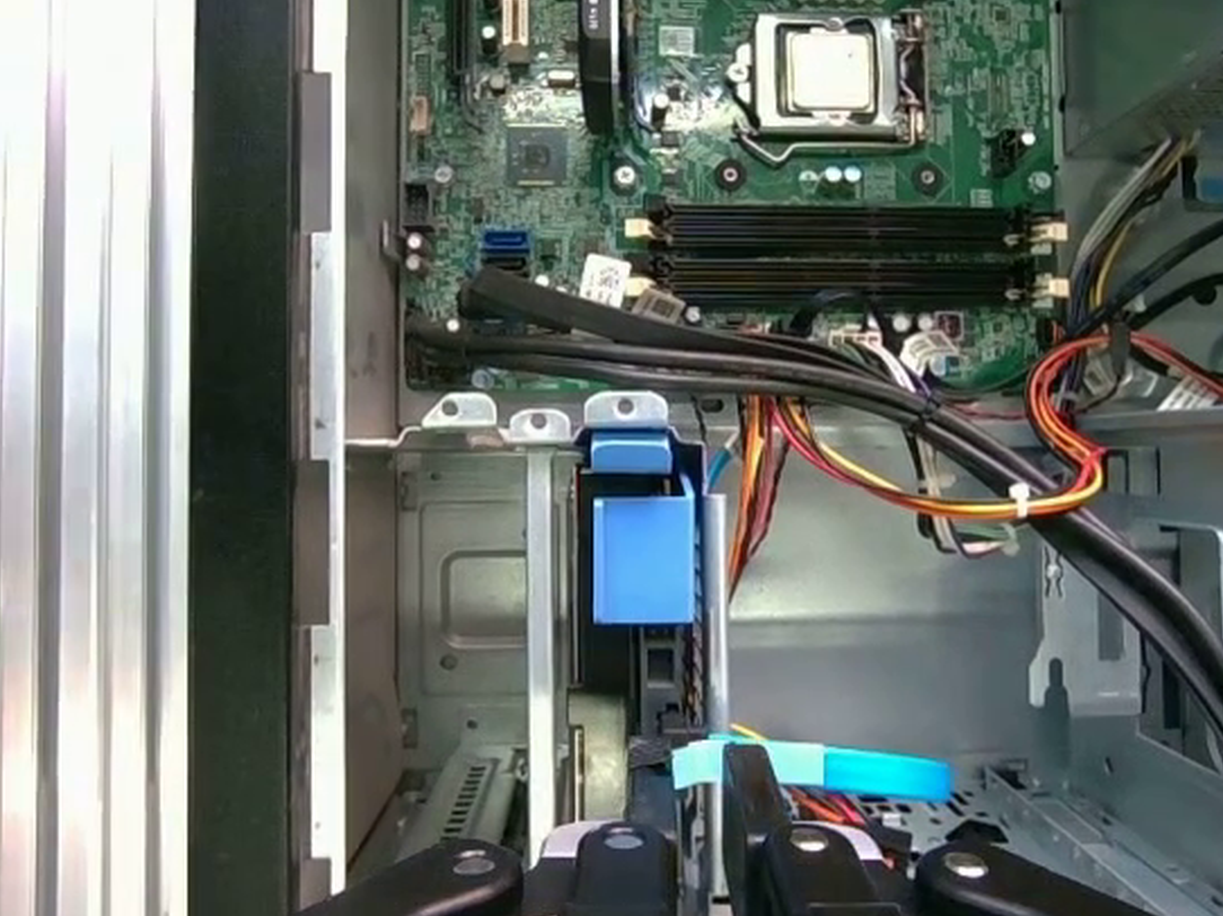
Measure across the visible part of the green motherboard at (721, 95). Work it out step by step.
True size ≈ 24.7 cm
Endpoints: (402, 95), (1052, 95)
Size in pixels = 1052 - 402 = 650 px
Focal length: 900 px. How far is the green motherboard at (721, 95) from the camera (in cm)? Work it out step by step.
Distance from the camera = focal length * true size / size in pixels = 900 * 24.7 / 650 = 34.2 cm
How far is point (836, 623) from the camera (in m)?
0.343
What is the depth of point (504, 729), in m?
0.332
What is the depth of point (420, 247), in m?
0.318
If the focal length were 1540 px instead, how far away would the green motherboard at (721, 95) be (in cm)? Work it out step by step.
Distance from the camera = focal length * true size / size in pixels = 1540 * 24.7 / 650 = 58.5 cm
